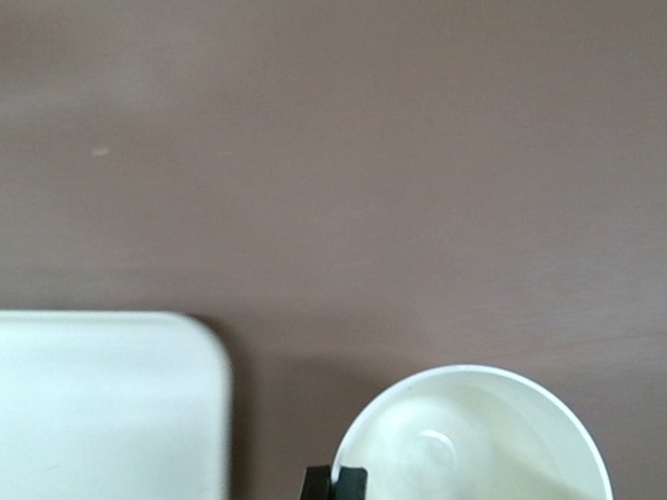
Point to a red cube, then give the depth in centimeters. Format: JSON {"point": null, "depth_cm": null}
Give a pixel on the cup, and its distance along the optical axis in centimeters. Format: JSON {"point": [485, 465], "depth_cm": 19.3}
